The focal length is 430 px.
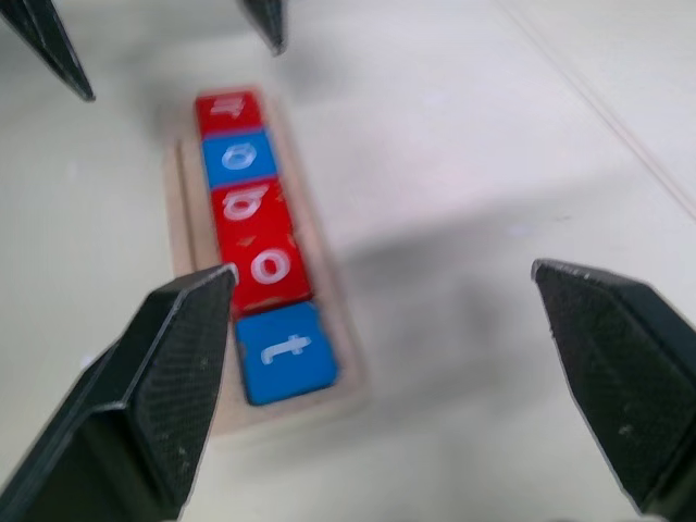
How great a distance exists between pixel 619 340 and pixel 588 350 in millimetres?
10

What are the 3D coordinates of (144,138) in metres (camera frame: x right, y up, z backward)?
(-0.100, 0.061, -0.213)

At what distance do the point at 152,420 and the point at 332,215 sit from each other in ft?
0.48

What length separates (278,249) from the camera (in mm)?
172

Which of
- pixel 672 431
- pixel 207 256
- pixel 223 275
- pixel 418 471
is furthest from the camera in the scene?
pixel 207 256

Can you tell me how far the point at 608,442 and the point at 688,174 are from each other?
21.4cm

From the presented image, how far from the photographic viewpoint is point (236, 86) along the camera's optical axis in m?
0.23

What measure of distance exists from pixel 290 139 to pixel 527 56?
0.17 meters

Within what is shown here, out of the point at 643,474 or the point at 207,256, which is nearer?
the point at 643,474

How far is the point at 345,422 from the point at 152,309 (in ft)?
0.32

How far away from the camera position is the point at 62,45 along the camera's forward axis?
0.15 meters

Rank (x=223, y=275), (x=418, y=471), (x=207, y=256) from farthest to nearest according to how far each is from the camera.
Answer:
(x=207, y=256)
(x=418, y=471)
(x=223, y=275)

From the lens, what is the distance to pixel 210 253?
181mm

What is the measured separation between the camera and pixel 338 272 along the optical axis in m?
0.18

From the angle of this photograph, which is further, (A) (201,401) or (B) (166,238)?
(B) (166,238)

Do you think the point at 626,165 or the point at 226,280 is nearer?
the point at 226,280

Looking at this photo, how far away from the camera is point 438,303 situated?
0.18 meters

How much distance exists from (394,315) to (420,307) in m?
0.01

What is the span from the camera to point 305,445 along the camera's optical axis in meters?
0.14

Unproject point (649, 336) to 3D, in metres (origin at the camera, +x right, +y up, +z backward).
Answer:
(0.047, -0.012, -0.065)

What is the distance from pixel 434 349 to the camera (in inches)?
6.61

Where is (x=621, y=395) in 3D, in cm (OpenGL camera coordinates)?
(4.7, -2.3, -7.1)

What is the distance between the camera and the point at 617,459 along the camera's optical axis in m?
0.07
